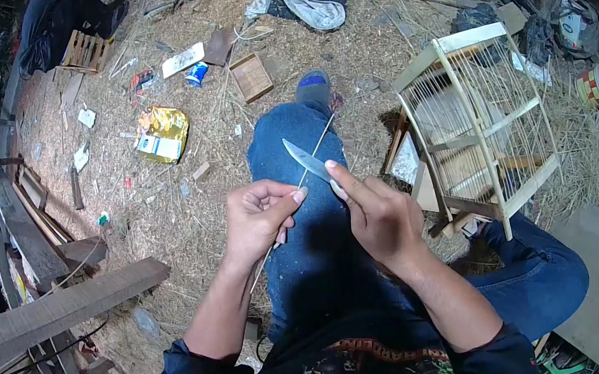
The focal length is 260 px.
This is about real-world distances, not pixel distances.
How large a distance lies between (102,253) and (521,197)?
1600 mm

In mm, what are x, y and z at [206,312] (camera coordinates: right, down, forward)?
(-130, 177, 312)

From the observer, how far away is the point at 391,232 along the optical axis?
280mm

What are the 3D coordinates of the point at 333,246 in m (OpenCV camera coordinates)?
(0.048, 0.084, 0.350)

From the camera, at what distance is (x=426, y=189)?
1.860 feet

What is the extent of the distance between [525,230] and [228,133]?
38.56 inches

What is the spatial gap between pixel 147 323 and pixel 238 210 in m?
1.121

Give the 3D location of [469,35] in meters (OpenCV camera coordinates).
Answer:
(0.289, -0.256, 0.303)

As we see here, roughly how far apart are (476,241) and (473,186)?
13.22 inches

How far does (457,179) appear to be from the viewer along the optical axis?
54.5 centimetres

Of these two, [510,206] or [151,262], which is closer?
[510,206]

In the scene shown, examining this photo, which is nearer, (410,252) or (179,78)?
(410,252)

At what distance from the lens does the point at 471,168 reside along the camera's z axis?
54.7 cm

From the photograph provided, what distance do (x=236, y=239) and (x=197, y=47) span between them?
91.1 centimetres

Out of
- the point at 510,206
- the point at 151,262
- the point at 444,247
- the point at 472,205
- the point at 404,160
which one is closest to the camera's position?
the point at 510,206

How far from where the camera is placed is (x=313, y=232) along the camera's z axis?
0.345m

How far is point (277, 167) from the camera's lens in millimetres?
329

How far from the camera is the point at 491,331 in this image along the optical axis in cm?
23.8

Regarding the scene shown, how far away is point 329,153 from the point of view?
1.110 ft

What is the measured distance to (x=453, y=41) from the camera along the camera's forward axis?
303 millimetres

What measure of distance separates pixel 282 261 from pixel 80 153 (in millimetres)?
1475

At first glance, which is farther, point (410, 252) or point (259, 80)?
point (259, 80)

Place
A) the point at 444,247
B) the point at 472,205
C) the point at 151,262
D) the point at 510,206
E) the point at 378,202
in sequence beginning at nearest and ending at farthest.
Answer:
the point at 378,202 → the point at 510,206 → the point at 472,205 → the point at 444,247 → the point at 151,262
